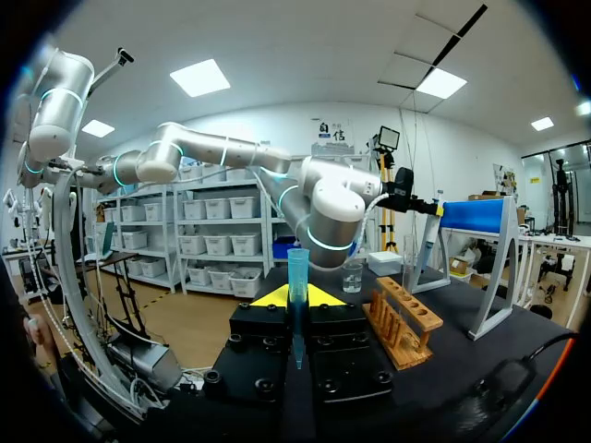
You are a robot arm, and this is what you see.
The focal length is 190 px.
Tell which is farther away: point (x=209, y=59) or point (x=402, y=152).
point (x=402, y=152)

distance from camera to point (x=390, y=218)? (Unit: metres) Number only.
2.20

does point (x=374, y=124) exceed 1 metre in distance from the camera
Yes.

